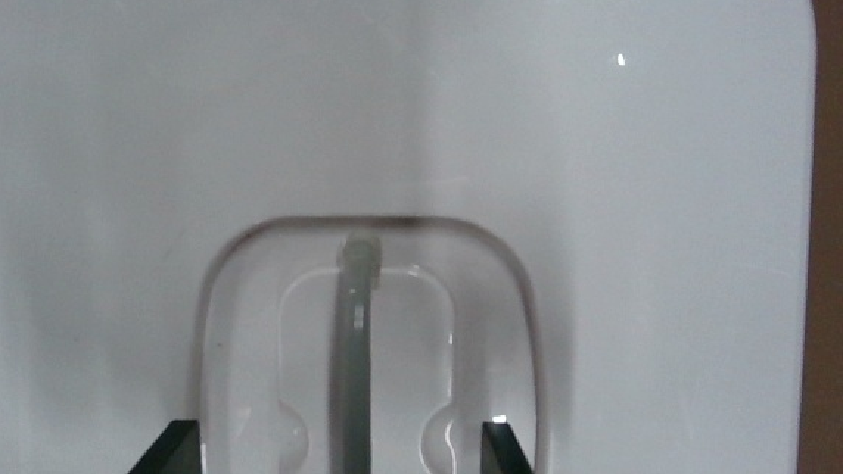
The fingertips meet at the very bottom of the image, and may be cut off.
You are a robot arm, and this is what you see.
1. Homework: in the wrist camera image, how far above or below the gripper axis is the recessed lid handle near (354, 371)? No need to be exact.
3 cm up.
